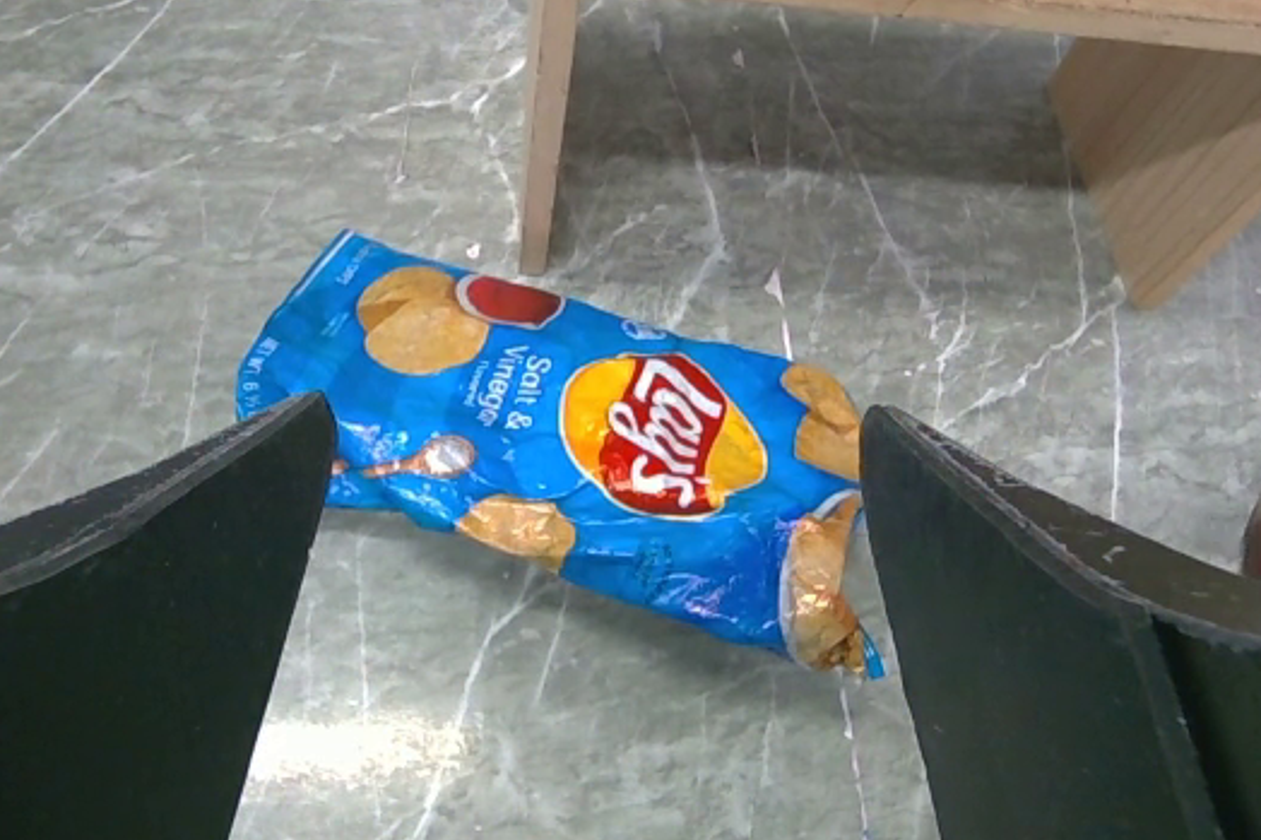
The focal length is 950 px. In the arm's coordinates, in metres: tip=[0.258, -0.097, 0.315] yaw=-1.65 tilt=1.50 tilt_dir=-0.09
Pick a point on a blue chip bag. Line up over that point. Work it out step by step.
Blue chip bag: at (672, 472)
Spot straight below the gripper: (490, 764)
Error right in the image ≈ 0.063 m
Error up in the image ≈ 0.105 m
Image right, in the arm's axes = (cos(yaw), sin(yaw)) = (cos(-1.65), sin(-1.65)) = (-0.079, -0.997)
Image up, in the arm's axes = (-sin(yaw), cos(yaw)) = (0.997, -0.079)
Move = error right × image right + error up × image up = 0.063 × (-0.079, -0.997) + 0.105 × (0.997, -0.079) = (0.100, -0.071) m
Goal = tip + move = (0.258, -0.097) + (0.100, -0.071) = (0.358, -0.168) m
Distance to move = √(0.100² + (-0.071)²) = 0.123 m
Lined up to begin with (within 0.02 m)? 0.123 ≥ 0.02, so no
